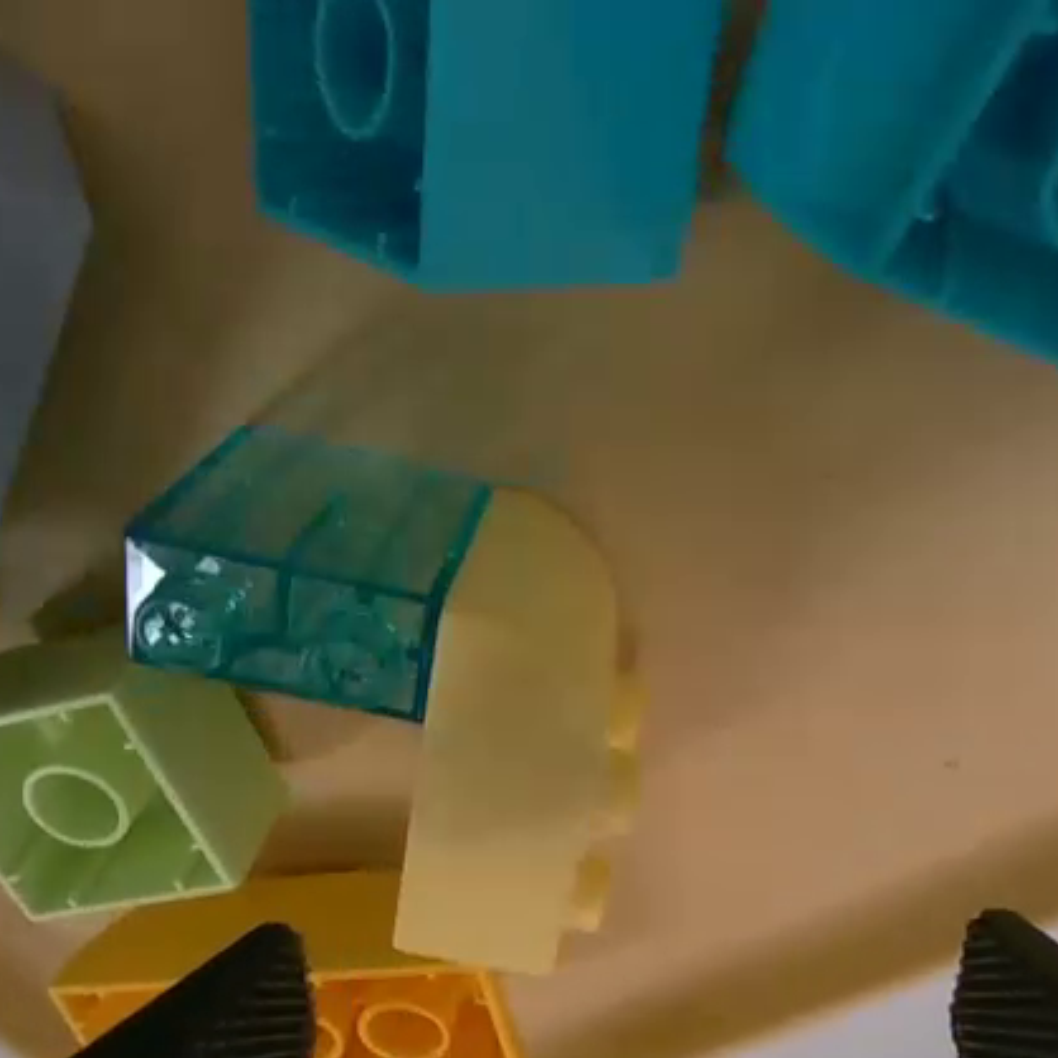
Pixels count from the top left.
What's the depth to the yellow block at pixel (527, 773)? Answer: 103 mm
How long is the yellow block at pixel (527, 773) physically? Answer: 55 mm
